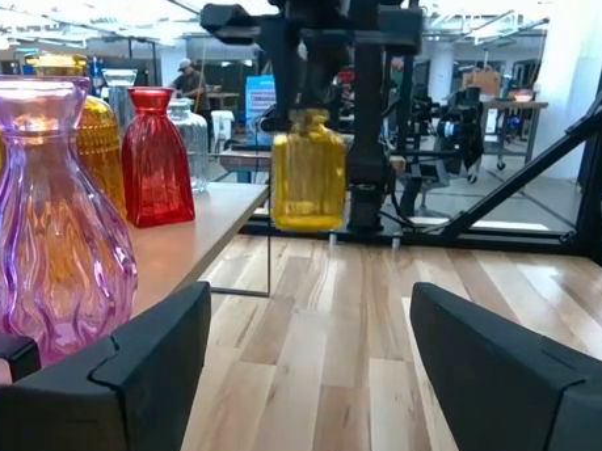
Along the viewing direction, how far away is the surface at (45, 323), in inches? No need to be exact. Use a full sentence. Looking through the camera, the surface at (45, 323) is about 6 in away.
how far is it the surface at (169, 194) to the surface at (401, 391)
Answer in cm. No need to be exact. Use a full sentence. A straight line from the surface at (169, 194) to the surface at (401, 391) would be 27 cm long.
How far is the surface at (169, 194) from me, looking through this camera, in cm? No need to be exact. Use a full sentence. In this image, the depth of the surface at (169, 194) is roughly 35 cm.
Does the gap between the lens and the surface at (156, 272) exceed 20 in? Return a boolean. false
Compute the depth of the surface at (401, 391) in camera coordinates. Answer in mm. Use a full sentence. The camera sees the surface at (401, 391) at a depth of 383 mm.
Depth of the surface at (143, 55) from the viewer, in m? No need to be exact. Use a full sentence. The range from the camera to the surface at (143, 55) is 4.96 m.
